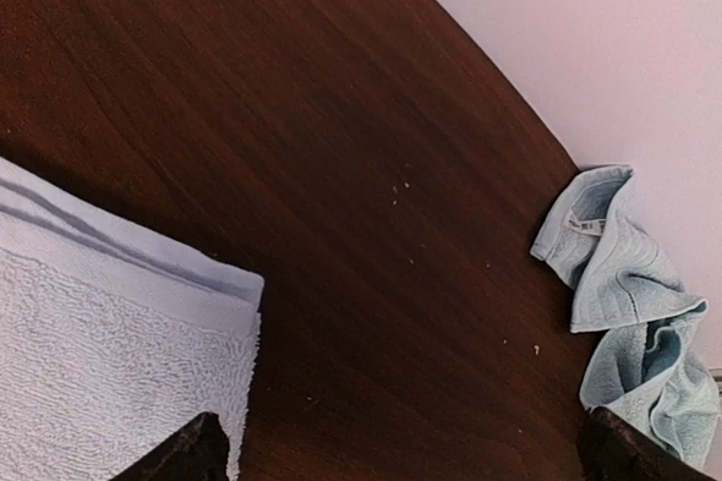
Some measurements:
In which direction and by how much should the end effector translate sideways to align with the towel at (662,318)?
214 mm right or so.
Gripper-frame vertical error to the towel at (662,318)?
Move the gripper 102 mm down.
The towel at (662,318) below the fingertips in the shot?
No.
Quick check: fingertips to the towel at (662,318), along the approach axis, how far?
Around 166 mm forward.
